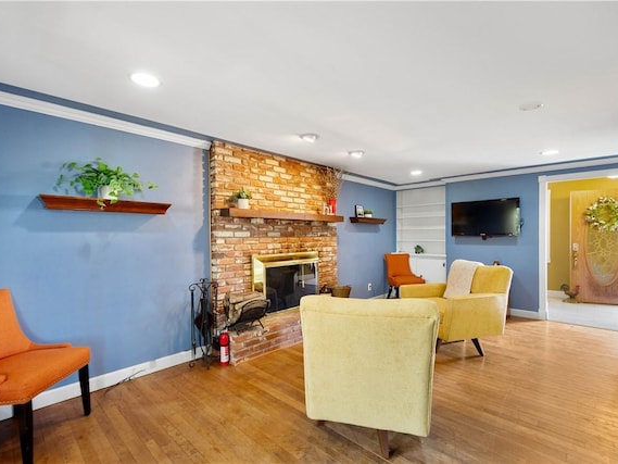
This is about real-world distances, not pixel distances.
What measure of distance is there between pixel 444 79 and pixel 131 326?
3.19 meters

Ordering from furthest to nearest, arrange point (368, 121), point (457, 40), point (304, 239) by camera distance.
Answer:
point (304, 239) → point (368, 121) → point (457, 40)

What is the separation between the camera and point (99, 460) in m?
1.77

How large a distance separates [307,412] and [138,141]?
2648mm

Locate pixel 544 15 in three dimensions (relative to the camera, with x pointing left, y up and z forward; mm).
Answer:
(-1115, 1025, 1532)

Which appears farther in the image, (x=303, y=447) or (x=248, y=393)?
(x=248, y=393)

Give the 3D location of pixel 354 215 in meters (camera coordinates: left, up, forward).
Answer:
(-0.78, 0.28, 5.44)

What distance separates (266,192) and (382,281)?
10.8 ft

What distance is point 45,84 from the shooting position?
2.09 meters

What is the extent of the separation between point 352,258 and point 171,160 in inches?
131

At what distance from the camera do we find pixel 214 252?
3314 mm

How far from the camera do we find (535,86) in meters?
2.25

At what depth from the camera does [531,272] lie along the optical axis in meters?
4.93

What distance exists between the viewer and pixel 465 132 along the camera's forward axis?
3230 mm

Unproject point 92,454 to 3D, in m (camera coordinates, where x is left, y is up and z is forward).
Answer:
(1.28, -1.32, 1.81)

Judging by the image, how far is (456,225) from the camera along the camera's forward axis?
18.3 feet

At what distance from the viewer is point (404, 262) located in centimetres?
594

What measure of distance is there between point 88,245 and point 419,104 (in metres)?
2.92

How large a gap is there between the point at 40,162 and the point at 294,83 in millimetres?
2000

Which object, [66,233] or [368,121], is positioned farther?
[368,121]

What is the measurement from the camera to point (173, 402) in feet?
7.86

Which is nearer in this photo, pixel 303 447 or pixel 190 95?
pixel 303 447

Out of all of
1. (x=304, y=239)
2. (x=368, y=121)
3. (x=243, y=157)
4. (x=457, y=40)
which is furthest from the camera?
(x=304, y=239)
